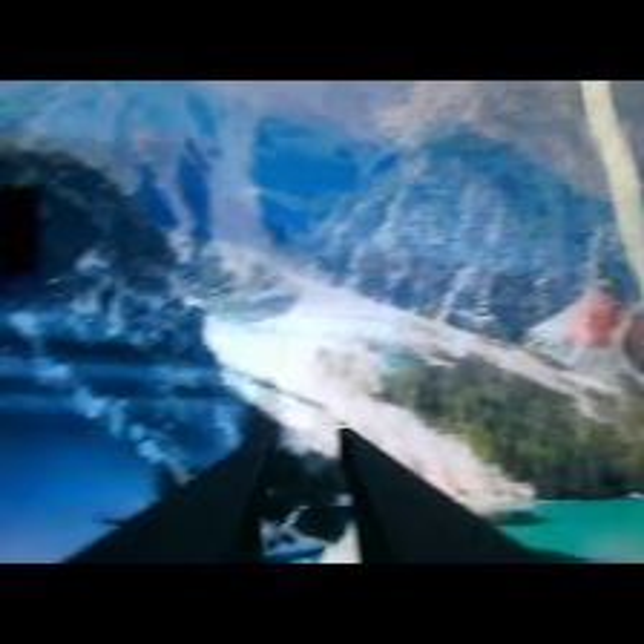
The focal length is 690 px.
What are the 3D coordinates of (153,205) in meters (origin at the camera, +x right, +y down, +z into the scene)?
(-0.112, -0.098, 0.528)

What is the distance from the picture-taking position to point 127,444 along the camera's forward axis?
18.22 inches

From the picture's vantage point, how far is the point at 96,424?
46.3 cm

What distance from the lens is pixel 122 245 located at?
511mm

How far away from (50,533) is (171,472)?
82 millimetres

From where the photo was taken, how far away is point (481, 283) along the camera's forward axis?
56.8 centimetres

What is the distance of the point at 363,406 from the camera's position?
1.665 feet

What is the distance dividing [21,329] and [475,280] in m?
0.351

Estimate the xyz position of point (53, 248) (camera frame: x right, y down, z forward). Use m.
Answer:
(-0.178, -0.061, 0.497)

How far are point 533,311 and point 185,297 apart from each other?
0.926ft

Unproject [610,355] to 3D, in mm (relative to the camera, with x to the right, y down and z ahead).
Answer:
(254, 18, 566)

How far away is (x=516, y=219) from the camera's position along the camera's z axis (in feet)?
1.956

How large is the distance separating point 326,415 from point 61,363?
0.615 ft

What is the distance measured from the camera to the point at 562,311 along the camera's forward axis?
22.55 inches

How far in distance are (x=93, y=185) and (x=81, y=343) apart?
5.04 inches

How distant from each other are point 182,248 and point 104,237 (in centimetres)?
5.7

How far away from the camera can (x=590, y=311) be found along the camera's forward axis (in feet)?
1.897

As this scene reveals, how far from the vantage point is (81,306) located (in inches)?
19.24
